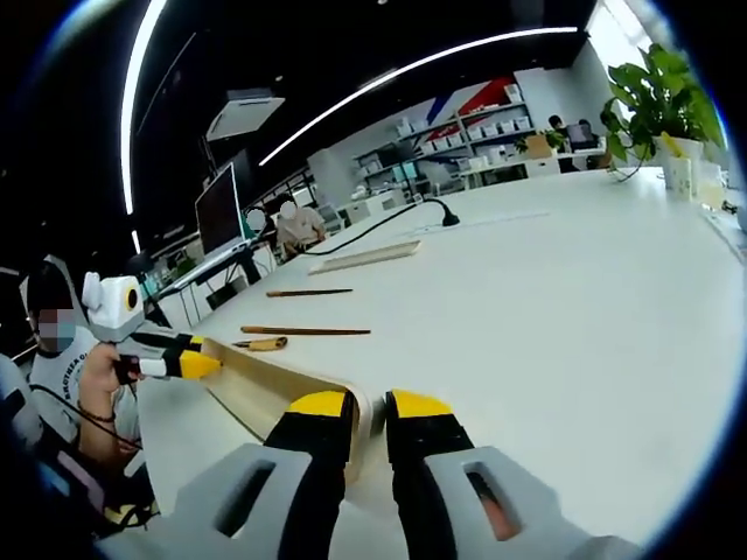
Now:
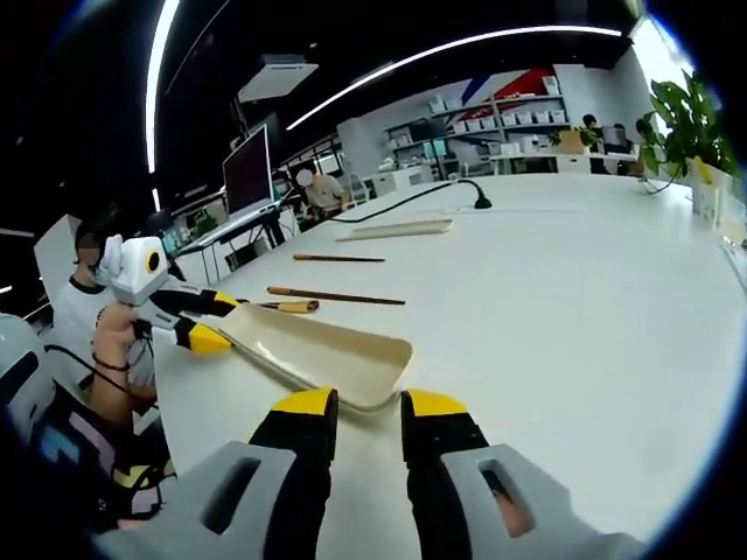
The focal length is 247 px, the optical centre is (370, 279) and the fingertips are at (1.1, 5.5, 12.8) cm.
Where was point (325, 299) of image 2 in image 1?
[294, 335]
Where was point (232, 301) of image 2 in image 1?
[208, 342]
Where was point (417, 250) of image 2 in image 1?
[385, 276]
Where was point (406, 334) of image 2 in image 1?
[376, 362]
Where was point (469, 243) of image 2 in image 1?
[439, 261]
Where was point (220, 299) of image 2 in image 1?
[196, 341]
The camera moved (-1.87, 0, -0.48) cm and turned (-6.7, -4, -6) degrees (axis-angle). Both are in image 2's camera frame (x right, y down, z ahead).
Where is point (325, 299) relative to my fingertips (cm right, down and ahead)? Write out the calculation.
Match in image 1: (294, 335)
Lens distortion: too large to triangulate
Depth by eye ≈ 28.5 cm
Right of the camera = (x − centre x) × depth ÷ focal length = (325 − 370) × 28.5 ÷ 247 = -5.2 cm
Down from the camera = (y − centre y) × depth ÷ focal length = (299 − 279) × 28.5 ÷ 247 = 2.3 cm
Offset = (right, down, depth) − fingertips = (-5.2, 2.3, 28.5) − (1.1, 5.5, 12.8) = (-6.3, -3.2, 15.7) cm
Would closing now pinch that exact spot? no
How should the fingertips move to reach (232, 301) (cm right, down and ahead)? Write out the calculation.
Match in image 1: (208, 342)
Lens distortion: too large to triangulate
Depth by eye ≈ 28.0 cm
Right of the camera ≈ -17.6 cm
Down from the camera ≈ 2.8 cm
Offset = (right, down, depth) − fingertips = (-17.6, 2.8, 28.0) − (1.1, 5.5, 12.8) = (-18.7, -2.7, 15.2) cm
Would closing now pinch that exact spot? no
